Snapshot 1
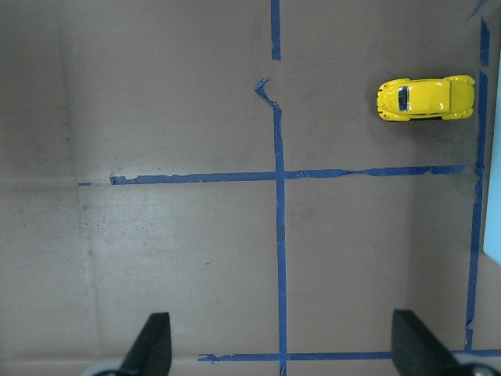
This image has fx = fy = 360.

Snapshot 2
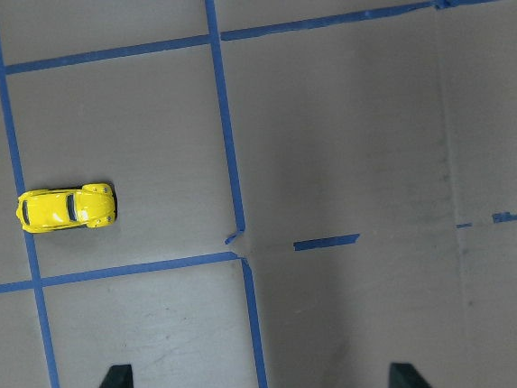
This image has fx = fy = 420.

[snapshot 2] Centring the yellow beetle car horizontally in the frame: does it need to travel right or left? right
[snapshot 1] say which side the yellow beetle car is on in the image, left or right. right
